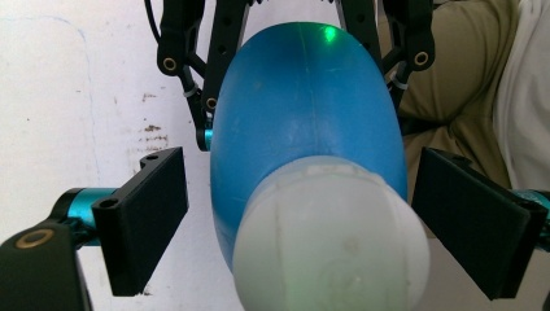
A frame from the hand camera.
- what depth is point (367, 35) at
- Depth: 10.8 centimeters.
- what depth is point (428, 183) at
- Depth: 9.2 centimeters.
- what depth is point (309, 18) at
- Depth: 28.8 centimeters.
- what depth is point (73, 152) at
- Depth: 29.4 centimeters.
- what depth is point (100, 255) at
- Depth: 30.2 centimeters.
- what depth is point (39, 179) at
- Depth: 29.5 centimeters.
